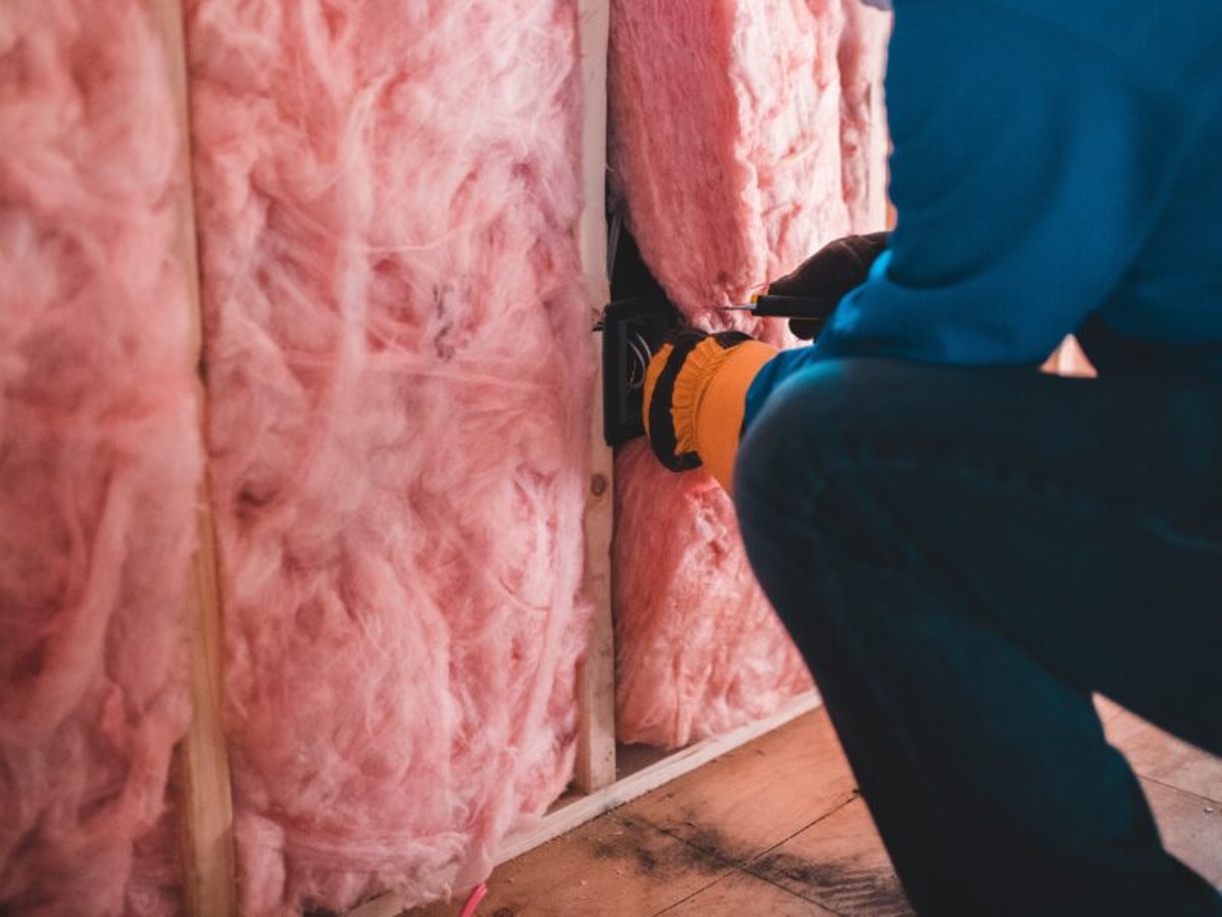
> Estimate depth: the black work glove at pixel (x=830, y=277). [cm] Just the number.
159
